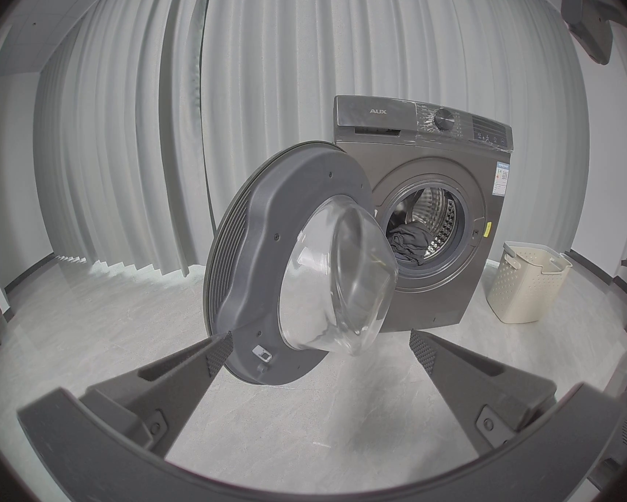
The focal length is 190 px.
what is distance of the spot at (208, 402) to the camera
In mm, please. Format: JSON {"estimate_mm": 502}
what is distance of the spot at (300, 405) to the camera
In mm, please. Format: JSON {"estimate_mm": 520}
what is distance of the spot at (467, 136) to the camera
In mm, please. Format: JSON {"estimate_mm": 388}
what is distance of the spot at (305, 357) to the camera
In mm, please. Format: JSON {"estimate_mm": 347}
what is distance of the spot at (300, 323) to the camera
In mm, please. Format: JSON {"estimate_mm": 253}
what is distance of the spot at (345, 251) to the camera
In mm, please. Format: JSON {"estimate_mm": 276}
What distance separates the spot at (191, 340) from the camera in mm? Format: JSON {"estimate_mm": 733}
